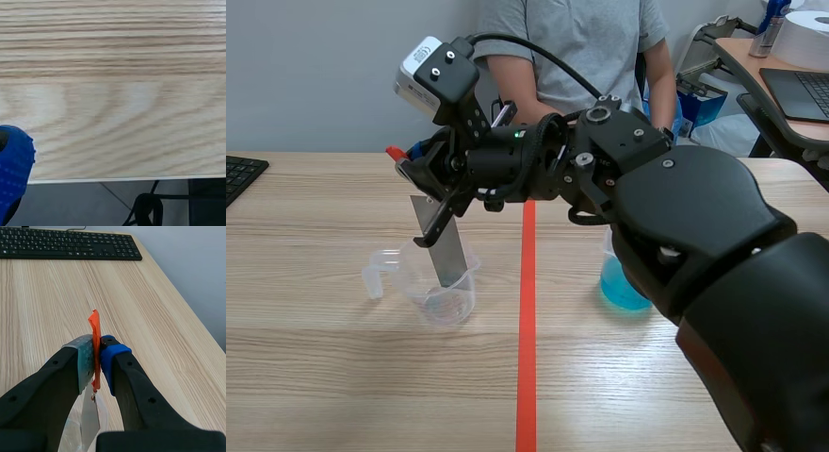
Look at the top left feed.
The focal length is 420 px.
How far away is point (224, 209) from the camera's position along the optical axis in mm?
350

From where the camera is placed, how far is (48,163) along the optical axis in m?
0.148

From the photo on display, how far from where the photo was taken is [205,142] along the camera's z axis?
5.69 inches

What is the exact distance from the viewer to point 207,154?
0.144m

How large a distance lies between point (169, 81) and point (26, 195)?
77.9 cm

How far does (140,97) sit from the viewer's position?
0.487 ft

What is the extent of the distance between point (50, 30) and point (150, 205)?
35.2 cm

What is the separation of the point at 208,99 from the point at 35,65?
0.204 ft

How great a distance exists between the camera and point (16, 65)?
6.05 inches

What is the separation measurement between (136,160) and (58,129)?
30 millimetres

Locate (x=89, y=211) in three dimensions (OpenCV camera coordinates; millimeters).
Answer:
(-47, 201, 862)

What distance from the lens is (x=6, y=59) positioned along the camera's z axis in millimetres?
154

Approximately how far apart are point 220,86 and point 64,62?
0.183 ft

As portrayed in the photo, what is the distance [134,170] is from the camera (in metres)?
0.146

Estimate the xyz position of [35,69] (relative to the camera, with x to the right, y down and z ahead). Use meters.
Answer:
(-0.027, -0.015, 0.153)

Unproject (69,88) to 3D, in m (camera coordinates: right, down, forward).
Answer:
(-0.015, -0.009, 0.151)

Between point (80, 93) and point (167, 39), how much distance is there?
0.036 metres

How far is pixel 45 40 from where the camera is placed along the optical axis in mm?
154
